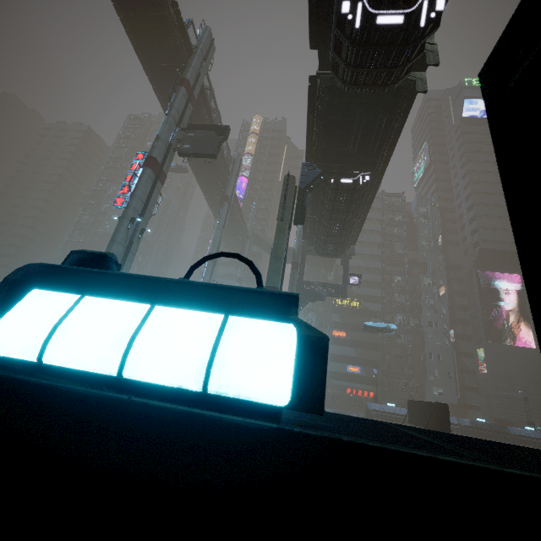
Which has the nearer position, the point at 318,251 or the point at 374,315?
the point at 318,251

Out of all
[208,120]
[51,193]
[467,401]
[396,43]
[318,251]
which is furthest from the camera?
[51,193]

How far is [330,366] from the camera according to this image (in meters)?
48.4

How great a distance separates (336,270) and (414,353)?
75.6 feet

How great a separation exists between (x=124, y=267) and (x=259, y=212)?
51540 millimetres

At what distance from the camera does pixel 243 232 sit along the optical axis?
179 ft

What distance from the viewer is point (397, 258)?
57.1m

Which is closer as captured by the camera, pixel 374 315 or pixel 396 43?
pixel 396 43

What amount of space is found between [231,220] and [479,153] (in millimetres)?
59959

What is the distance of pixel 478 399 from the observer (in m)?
48.3

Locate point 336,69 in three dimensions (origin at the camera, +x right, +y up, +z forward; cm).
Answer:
(304, 918, 1238)

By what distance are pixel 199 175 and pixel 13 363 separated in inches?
1710

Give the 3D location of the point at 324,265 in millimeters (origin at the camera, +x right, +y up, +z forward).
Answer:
(10964, 1122, 55250)

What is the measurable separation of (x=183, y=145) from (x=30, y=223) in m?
78.0

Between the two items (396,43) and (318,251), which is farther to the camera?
(318,251)

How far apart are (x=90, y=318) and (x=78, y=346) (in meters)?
0.10

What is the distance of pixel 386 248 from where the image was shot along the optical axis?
5997 centimetres

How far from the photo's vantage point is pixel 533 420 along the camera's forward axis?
43906mm

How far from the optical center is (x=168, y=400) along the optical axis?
0.88m

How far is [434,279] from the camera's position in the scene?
185ft

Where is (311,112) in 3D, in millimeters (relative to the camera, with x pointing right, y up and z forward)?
(2543, 9780, 16781)

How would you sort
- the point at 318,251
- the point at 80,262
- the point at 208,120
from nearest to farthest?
the point at 80,262, the point at 318,251, the point at 208,120

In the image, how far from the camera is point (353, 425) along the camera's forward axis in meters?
1.18
